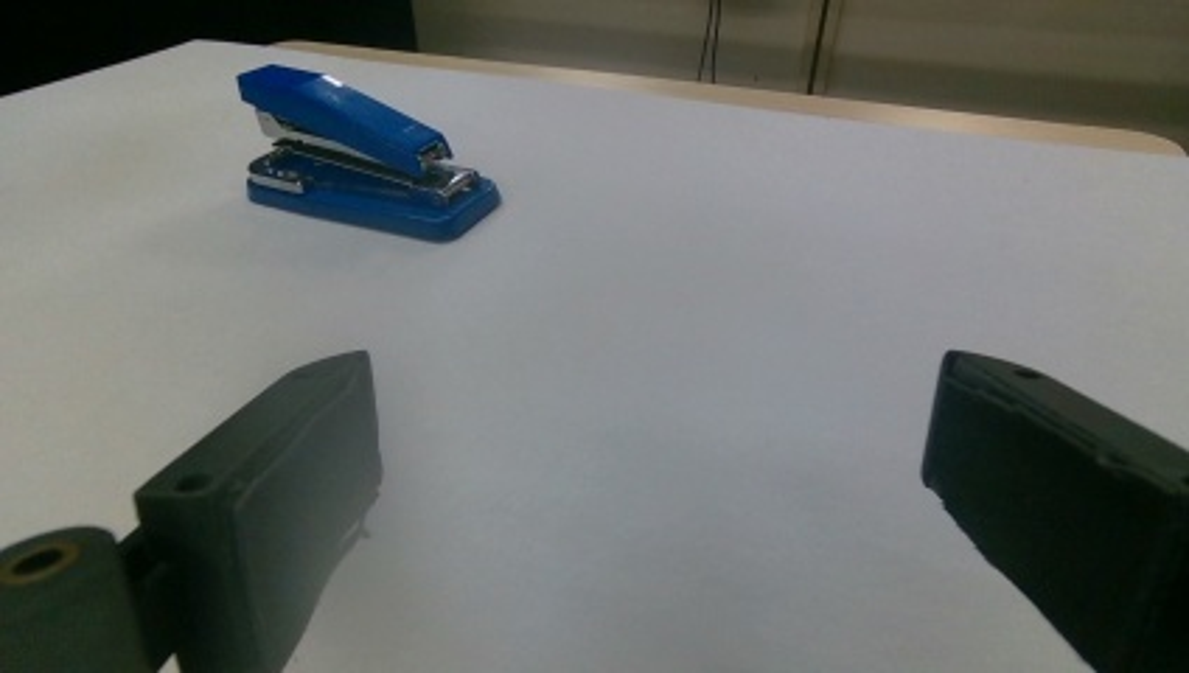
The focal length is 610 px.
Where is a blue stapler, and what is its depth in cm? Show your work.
Location: (351, 169)
Opposite edges: (350, 224), (376, 103)
Apparent size = √((376 - 350)² + (224 - 103)²) = 124 px
Real size ≈ 5.7 cm
Depth = focal length × real size / apparent size = 610 × 5.7 / 124 = 28.0 cm
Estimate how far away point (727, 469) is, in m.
0.17
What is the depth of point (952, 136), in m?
0.34
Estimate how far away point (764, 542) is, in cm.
15.7
